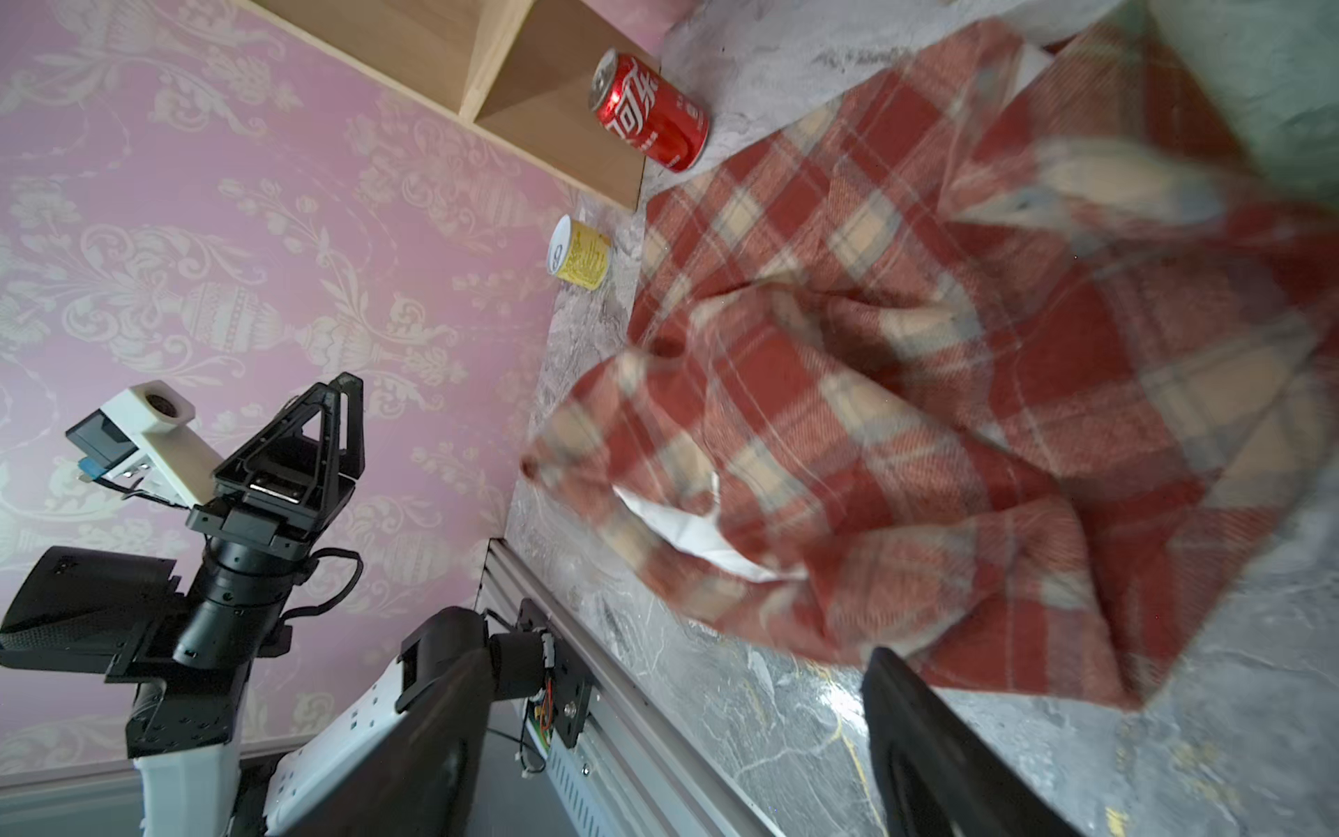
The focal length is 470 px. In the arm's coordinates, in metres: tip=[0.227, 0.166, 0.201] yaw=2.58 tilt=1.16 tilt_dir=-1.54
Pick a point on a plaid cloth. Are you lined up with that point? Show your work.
Plaid cloth: at (1006, 416)
Going straight down, the gripper lands at: (993, 654)
Gap right in the picture ≈ 0.019 m
Gap up in the picture ≈ 0.095 m
Picture right, in the arm's axes = (cos(yaw), sin(yaw)) = (cos(2.58), sin(2.58)) = (-0.846, 0.533)
Picture up, in the arm's axes = (-sin(yaw), cos(yaw)) = (-0.533, -0.846)
Move = gap right · picture right + gap up · picture up = 0.019 · (-0.846, 0.533) + 0.095 · (-0.533, -0.846) = (-0.067, -0.070) m
New position = tip + move = (0.227, 0.166) + (-0.067, -0.070) = (0.160, 0.096) m
Distance to move = √((-0.067)² + (-0.070)²) = 0.097 m
Lined up (within 0.02 m)? 0.097 ≥ 0.02, so no
